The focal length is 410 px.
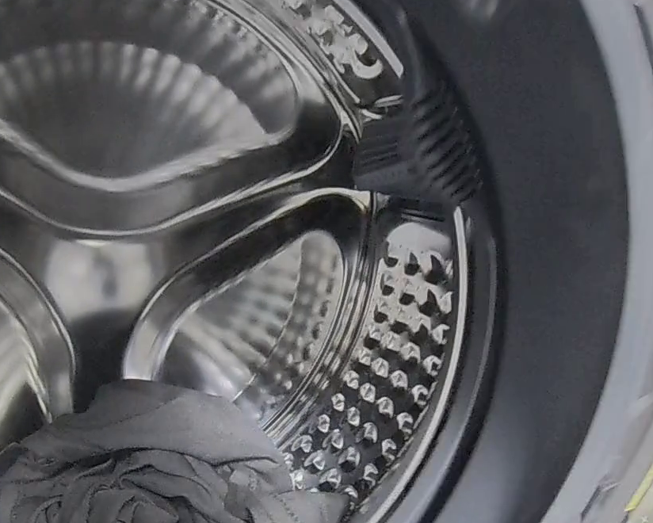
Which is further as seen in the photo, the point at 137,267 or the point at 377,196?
the point at 377,196

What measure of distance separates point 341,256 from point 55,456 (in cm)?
30.3

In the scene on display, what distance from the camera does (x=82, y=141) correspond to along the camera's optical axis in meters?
0.27

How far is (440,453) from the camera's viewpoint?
0.18 m

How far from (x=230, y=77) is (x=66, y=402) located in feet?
0.98

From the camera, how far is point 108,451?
197 mm

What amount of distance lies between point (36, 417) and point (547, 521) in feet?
1.21

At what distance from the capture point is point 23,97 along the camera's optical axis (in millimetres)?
249

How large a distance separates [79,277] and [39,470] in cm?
14.4

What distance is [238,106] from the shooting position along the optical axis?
337mm

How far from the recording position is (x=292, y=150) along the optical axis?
0.36m

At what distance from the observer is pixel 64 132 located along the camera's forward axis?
26.3 centimetres

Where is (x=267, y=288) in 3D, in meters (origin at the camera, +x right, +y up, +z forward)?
(-0.054, -0.024, 0.379)

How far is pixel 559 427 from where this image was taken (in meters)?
0.12

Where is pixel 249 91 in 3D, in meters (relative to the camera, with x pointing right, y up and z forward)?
(-0.061, 0.143, 0.340)

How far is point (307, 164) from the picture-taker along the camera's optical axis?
361mm

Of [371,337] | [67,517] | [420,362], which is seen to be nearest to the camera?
[67,517]

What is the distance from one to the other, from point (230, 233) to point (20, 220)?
0.16 metres

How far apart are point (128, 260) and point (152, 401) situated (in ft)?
0.39

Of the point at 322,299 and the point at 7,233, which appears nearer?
the point at 7,233

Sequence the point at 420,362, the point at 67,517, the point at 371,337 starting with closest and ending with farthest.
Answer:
the point at 67,517, the point at 420,362, the point at 371,337

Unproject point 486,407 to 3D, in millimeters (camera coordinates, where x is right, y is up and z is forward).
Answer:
(68, -58, 160)
